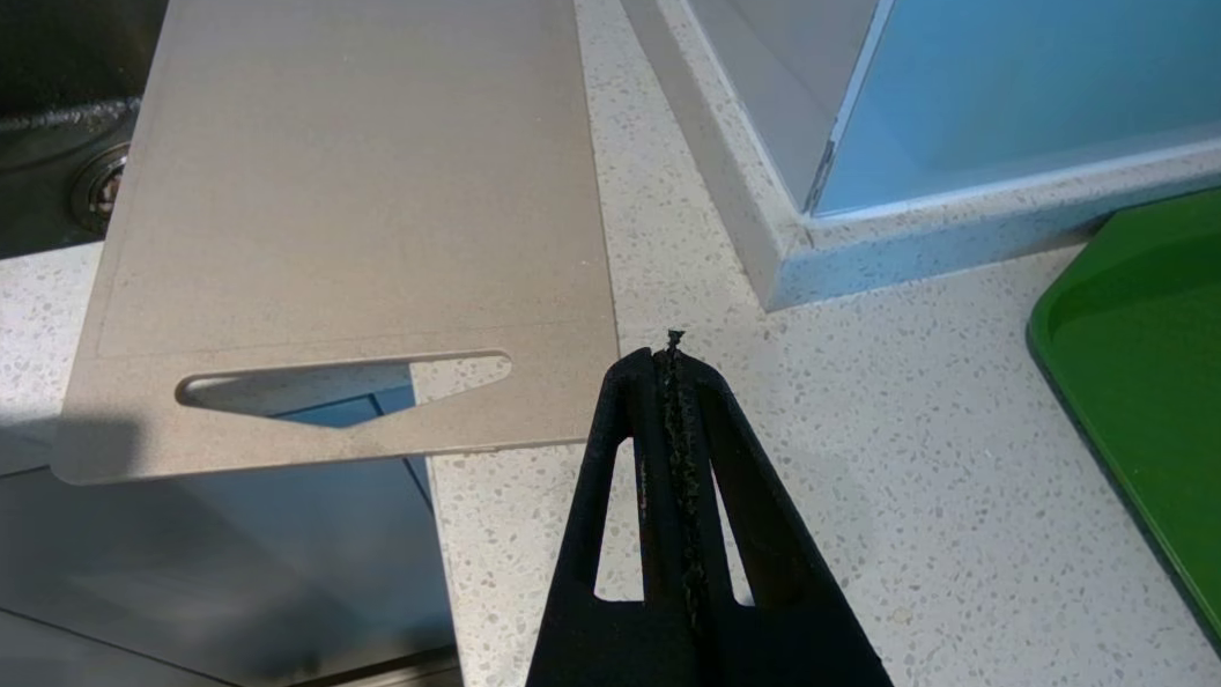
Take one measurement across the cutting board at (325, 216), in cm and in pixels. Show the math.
Physical size ≈ 24.8 cm
Opposite edges: (108, 235), (597, 194)
Apparent size = √((597 − 108)² + (235 − 194)²) = 491 px
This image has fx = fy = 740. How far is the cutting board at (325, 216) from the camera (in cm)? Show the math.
Distance = focal length × physical size ÷ apparent size = 740 × 24.8 ÷ 491 = 37.4 cm
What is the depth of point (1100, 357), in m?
0.346
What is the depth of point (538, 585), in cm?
29.3
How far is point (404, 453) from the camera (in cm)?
31.9
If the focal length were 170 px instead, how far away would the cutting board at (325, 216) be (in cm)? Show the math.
Distance = focal length × physical size ÷ apparent size = 170 × 24.8 ÷ 491 = 8.6 cm
